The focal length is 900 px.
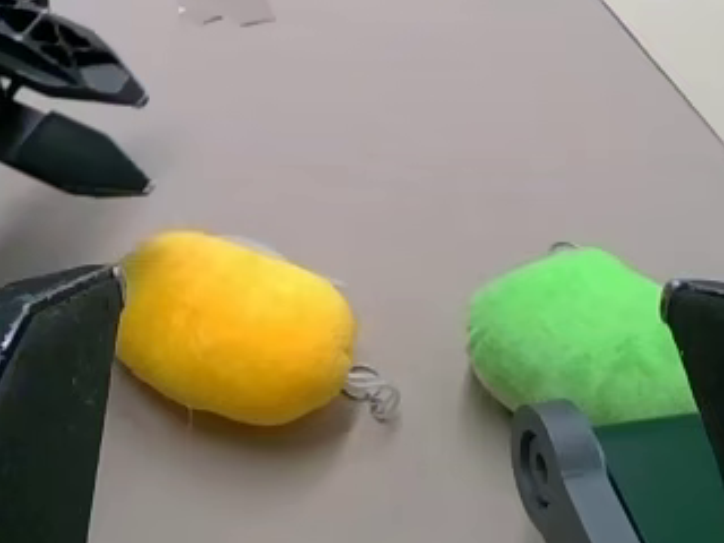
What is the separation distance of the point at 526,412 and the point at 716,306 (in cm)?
17.6

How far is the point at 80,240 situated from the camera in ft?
1.27

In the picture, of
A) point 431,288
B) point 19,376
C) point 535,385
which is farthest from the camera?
point 431,288

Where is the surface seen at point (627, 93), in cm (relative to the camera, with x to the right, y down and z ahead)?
(15.9, -10.7, 53.7)

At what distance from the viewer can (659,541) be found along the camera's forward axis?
241 mm

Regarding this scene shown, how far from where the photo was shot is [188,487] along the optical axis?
0.30 meters

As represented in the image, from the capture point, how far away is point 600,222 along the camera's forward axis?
43.2 cm

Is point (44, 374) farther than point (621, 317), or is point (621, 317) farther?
point (621, 317)

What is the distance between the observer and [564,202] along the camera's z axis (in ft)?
1.45

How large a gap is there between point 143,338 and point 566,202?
0.751ft

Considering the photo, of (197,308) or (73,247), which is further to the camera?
(73,247)

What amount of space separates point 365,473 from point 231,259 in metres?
0.09

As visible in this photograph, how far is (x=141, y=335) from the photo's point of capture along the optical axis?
308mm

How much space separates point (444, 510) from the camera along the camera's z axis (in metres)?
0.30

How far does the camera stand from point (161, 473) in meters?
0.30

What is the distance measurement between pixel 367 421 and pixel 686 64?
37.1 centimetres

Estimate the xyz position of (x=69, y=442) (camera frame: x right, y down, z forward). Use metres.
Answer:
(-0.026, 0.015, 0.080)

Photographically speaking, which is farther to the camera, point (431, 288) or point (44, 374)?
point (431, 288)

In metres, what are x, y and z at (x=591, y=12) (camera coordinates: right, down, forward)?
(0.156, -0.177, 0.608)

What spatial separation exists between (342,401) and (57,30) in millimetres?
163

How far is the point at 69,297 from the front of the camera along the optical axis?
0.09m

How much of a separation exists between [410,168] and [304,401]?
182mm

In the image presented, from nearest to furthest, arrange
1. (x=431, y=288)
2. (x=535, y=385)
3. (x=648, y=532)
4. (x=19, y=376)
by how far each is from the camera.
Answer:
(x=19, y=376), (x=648, y=532), (x=535, y=385), (x=431, y=288)
